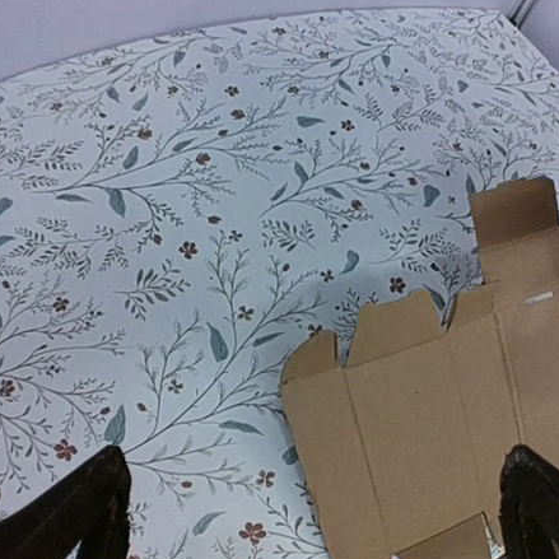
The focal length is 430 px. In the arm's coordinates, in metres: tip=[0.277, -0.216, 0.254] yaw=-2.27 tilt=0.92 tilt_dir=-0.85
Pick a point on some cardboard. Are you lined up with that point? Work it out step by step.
Cardboard: pixel (404, 432)
Where the gripper would land if it went straight down: (250, 463)
Offset right in the image ≈ 0.116 m
Offset up in the image ≈ 0.025 m
Image right, in the arm's axes = (cos(yaw), sin(yaw)) = (cos(-2.27), sin(-2.27)) = (-0.644, -0.765)
Image up, in the arm's axes = (-sin(yaw), cos(yaw)) = (0.765, -0.644)
Move = offset right * image right + offset up * image up = 0.116 * (-0.644, -0.765) + 0.025 * (0.765, -0.644) = (-0.056, -0.105) m
New position = tip + move = (0.277, -0.216) + (-0.056, -0.105) = (0.221, -0.321) m
Length of the move = sqrt((-0.056)^2 + (-0.105)^2) = 0.119 m
Lined up (within 0.02 m)? 0.119 >= 0.02, so no
